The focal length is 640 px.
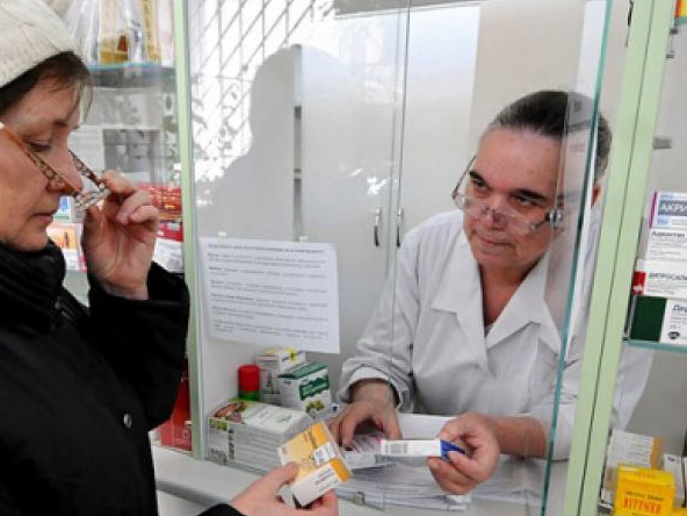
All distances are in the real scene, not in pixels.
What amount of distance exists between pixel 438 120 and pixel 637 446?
108cm

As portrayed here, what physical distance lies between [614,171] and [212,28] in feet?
2.66

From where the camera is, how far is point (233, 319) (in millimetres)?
1325

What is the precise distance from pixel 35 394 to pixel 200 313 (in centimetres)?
58

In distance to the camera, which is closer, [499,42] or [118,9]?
[118,9]

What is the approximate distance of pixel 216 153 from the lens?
1.34m

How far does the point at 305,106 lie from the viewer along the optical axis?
4.91 feet

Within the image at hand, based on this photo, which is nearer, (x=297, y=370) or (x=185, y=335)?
(x=185, y=335)

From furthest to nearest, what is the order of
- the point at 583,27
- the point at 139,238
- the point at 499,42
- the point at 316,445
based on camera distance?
1. the point at 499,42
2. the point at 583,27
3. the point at 139,238
4. the point at 316,445

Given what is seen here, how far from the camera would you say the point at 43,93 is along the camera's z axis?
2.61ft

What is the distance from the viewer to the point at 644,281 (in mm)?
971

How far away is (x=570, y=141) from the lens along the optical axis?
1177 mm

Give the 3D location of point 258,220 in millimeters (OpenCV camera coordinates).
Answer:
(-198, -84, 1467)

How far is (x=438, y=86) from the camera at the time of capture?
1.89 metres

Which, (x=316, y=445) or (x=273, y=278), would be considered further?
(x=273, y=278)

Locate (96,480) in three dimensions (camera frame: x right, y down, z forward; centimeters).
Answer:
(-32, 29, 78)

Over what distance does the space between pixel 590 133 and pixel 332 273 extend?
49 centimetres

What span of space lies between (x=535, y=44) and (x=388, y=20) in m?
0.55

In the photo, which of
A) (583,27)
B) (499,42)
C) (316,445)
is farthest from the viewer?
(499,42)

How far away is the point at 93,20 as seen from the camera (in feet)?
4.65

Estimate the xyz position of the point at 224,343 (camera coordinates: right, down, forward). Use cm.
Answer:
(-27, 20, 143)

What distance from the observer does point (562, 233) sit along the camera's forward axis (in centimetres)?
121

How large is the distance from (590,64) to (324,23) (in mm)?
508
